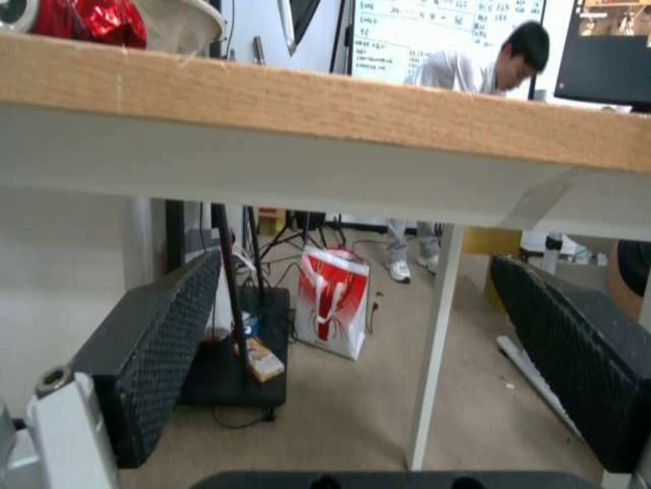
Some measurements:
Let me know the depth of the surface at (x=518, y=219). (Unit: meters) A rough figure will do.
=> Roughly 0.26 m
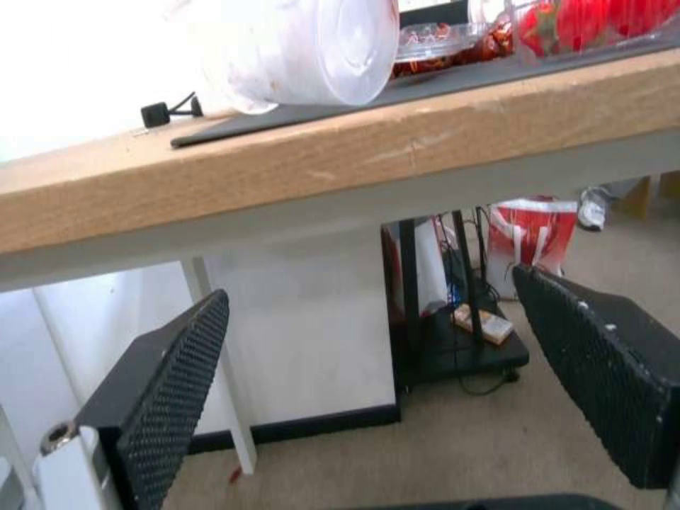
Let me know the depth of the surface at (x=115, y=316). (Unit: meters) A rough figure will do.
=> Roughly 0.92 m
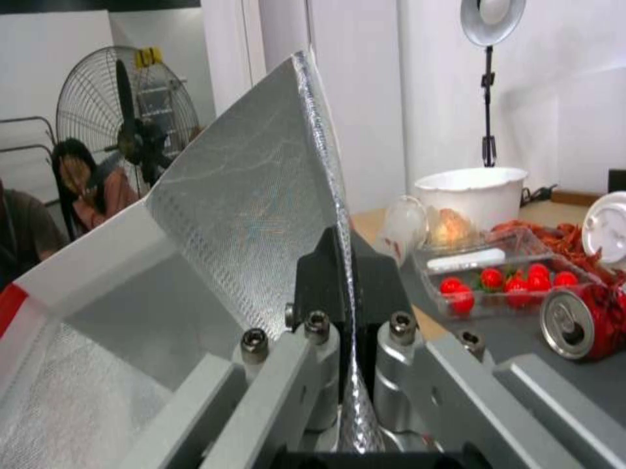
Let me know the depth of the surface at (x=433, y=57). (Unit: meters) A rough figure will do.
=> Roughly 1.22 m
